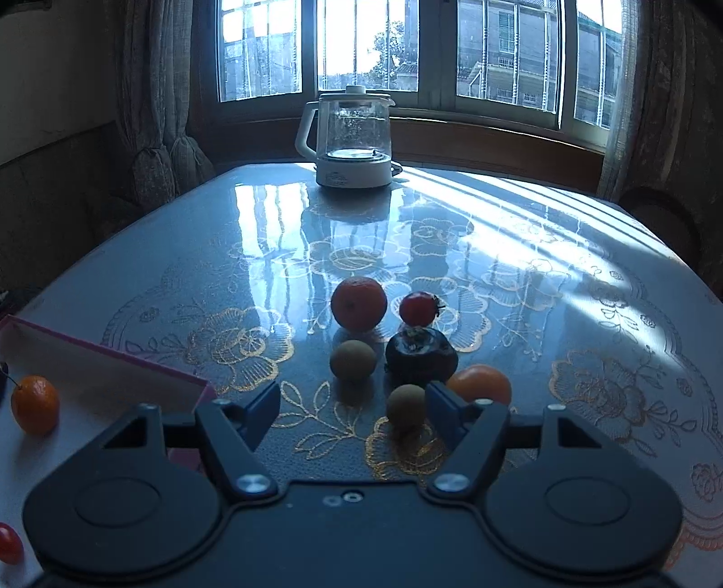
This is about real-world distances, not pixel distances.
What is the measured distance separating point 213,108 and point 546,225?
51.16 inches

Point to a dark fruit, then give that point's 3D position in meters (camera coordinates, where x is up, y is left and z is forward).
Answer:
(421, 358), at (-0.027, -0.038, 0.188)

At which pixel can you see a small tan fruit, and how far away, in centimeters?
(407, 405), 16.7 centimeters

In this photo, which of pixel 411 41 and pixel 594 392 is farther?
pixel 411 41

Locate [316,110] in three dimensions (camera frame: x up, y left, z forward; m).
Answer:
(0.346, 0.068, 0.507)

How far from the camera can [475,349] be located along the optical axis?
228mm

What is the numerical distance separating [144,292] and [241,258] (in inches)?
4.40

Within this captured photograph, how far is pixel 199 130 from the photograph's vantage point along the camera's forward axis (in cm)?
111.5

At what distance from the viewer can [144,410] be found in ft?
0.253

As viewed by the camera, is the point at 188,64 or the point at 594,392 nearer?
the point at 594,392

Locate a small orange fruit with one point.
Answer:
[35,405]

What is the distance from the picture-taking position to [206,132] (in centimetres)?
111.1

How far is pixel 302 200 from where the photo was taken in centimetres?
49.6

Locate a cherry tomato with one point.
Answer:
(9, 550)

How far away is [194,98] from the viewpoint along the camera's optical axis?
1.047 metres

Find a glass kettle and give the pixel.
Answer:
[353,136]

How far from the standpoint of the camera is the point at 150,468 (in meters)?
0.054

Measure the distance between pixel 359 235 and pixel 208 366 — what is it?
0.237 metres

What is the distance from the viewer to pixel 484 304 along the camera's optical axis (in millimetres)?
274

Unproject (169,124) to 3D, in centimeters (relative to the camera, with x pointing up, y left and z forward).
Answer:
(69.9, 70.6, 98.7)

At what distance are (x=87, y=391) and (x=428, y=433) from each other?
0.764ft

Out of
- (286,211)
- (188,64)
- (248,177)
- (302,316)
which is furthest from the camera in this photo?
(188,64)
